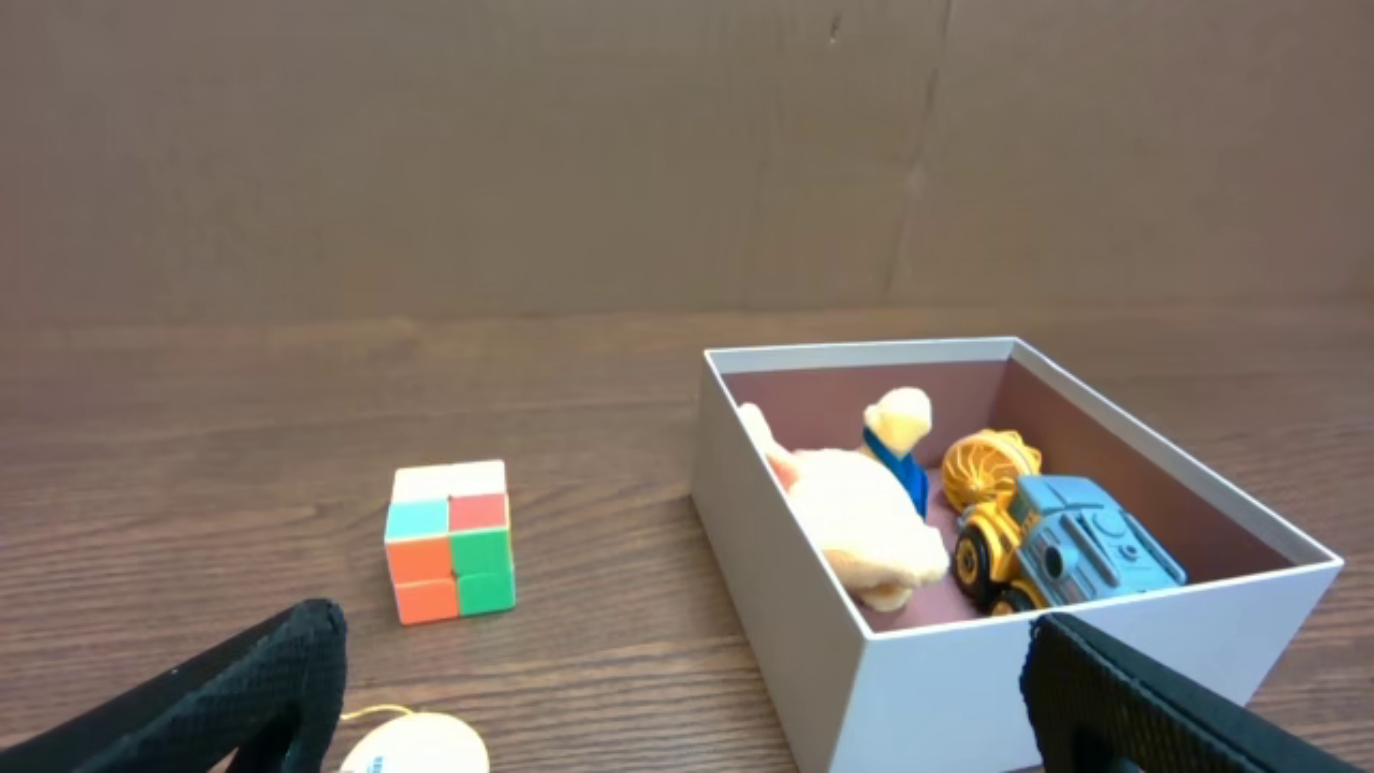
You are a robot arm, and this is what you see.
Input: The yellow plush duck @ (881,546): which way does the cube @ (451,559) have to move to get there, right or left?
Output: Right.
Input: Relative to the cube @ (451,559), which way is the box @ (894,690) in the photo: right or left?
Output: Right.
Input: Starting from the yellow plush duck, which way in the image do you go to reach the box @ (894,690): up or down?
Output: Down.
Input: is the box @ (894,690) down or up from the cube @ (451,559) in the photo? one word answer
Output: Down.
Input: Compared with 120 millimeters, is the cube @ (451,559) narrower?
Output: Yes.
